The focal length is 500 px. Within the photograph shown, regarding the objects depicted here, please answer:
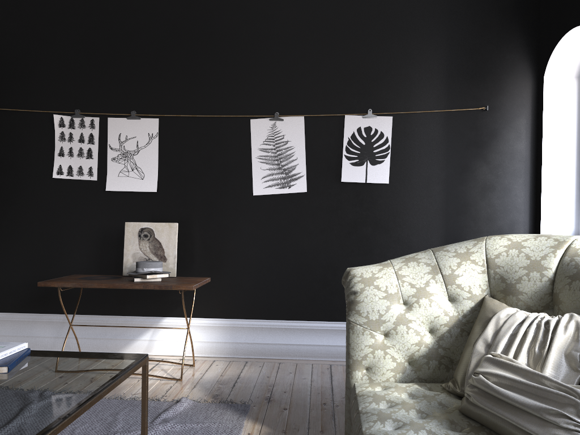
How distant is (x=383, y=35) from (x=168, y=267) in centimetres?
265

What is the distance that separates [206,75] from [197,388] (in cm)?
259

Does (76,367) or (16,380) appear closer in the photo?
(16,380)

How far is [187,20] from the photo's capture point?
4369 millimetres

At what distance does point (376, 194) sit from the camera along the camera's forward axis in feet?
14.0

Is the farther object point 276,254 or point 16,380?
point 276,254

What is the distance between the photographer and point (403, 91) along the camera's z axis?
168 inches

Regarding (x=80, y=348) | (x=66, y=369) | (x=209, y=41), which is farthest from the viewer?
(x=209, y=41)

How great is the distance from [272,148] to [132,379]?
2.16 m

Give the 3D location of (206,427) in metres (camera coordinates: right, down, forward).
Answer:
(-0.47, 1.13, 2.84)

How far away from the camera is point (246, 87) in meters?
4.34

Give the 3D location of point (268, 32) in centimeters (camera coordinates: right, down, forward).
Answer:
(-19, -168, 433)

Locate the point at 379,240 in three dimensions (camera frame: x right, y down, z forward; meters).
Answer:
(0.77, 0.11, 4.29)

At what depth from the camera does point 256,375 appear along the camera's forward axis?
3828mm

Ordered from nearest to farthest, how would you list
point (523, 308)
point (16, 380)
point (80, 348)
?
point (16, 380), point (523, 308), point (80, 348)

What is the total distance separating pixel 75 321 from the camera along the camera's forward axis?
4.43 metres

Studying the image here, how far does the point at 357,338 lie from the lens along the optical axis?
2434mm

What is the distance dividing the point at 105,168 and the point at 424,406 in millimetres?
3481

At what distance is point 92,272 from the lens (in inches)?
175

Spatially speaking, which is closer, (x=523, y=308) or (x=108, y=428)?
(x=523, y=308)

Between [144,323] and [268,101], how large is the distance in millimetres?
2214

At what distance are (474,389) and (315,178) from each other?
8.88 ft

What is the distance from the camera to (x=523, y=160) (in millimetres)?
4205
